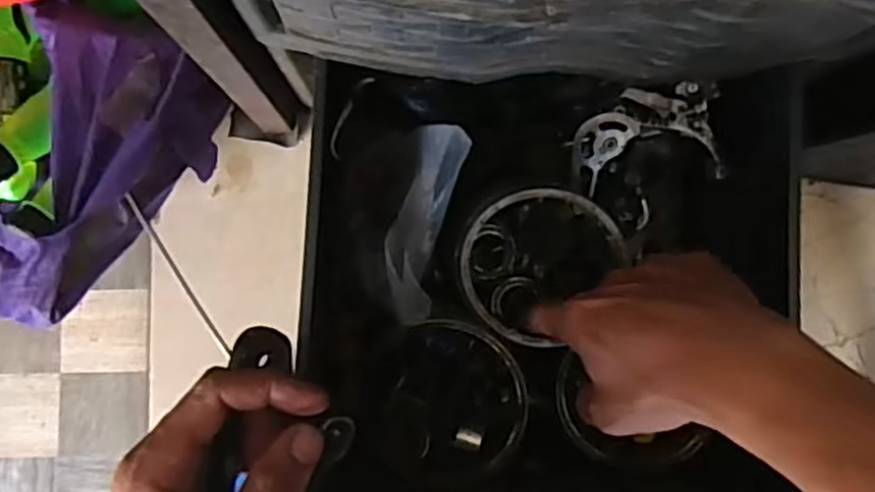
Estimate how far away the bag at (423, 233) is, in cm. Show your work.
Endpoints: (448, 124), (399, 321)
Physical size ≈ 11.7 cm
Size in pixels = √((448 − 399)² + (321 − 124)²) = 203 px
Focal length ≈ 750 px
Depth = focal length × physical size ÷ size in pixels = 750 × 11.7 ÷ 203 = 43.2 cm
